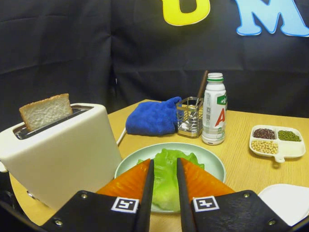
(1) Before I do anything, I need to know how wide the white bottle @ [214, 110] is.
a. 9.4 cm
b. 6.0 cm
Solution: b. 6.0 cm
(2) If I'm looking through this camera, how far away is the white bottle @ [214, 110]?
a. 96.2 cm
b. 34.3 cm
c. 57.5 cm
Solution: b. 34.3 cm
(3) Please report the distance between the lens and the cream toaster @ [63, 155].
a. 39.7 cm
b. 24.5 cm
c. 15.2 cm
Solution: c. 15.2 cm
(4) Determine whether the blue cloth @ [152, 118] or the pale green plate @ [213, 159] is closer to the camera.
a. the pale green plate
b. the blue cloth
Solution: a. the pale green plate
